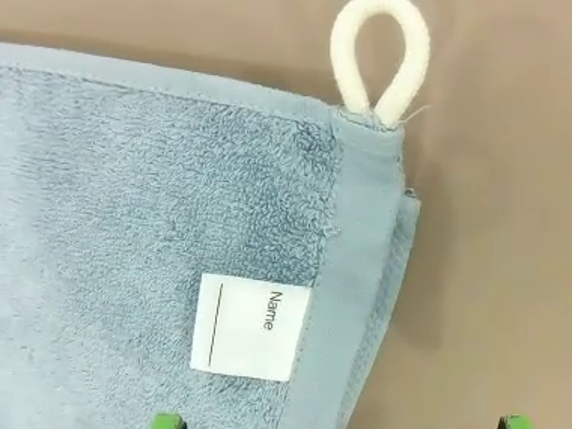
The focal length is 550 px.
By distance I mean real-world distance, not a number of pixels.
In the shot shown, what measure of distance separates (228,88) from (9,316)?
0.358ft

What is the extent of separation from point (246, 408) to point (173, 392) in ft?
0.08

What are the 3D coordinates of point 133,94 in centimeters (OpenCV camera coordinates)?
(-4.6, -3.6, 15.6)

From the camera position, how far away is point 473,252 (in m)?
0.16

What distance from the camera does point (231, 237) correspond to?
16.2 cm

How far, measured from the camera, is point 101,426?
0.589 ft

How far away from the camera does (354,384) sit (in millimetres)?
168

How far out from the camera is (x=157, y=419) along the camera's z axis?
0.13 meters

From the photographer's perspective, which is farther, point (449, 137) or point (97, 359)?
point (97, 359)

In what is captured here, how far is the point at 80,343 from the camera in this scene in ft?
0.57

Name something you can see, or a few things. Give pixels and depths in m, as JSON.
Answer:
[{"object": "blue-grey towel", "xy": [60, 240], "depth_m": 0.167}, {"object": "name label", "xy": [250, 328], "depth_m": 0.167}]

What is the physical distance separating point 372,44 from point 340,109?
0.02 metres

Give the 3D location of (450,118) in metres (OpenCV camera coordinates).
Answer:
(0.047, -0.028, 0.151)

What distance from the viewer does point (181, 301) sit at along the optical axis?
0.17 m

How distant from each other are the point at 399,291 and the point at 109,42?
0.381ft

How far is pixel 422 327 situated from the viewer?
6.42 inches
